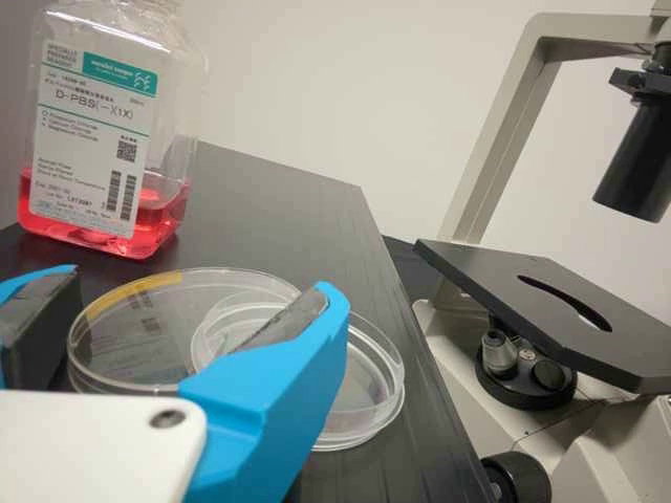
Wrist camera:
Which would the camera see as farther away: the spot at pixel 620,283 or the spot at pixel 640,150?
Options: the spot at pixel 620,283 | the spot at pixel 640,150
=> the spot at pixel 620,283
Check which of the spot at pixel 665,39 and the spot at pixel 330,95 is farther from the camera.
Options: the spot at pixel 665,39 | the spot at pixel 330,95
=> the spot at pixel 330,95
For the log: distance between the spot at pixel 482,107 and the spot at pixel 640,150?
Options: 132.0 centimetres | 76.7 centimetres | 44.6 centimetres | 227.3 centimetres
=> 76.7 centimetres
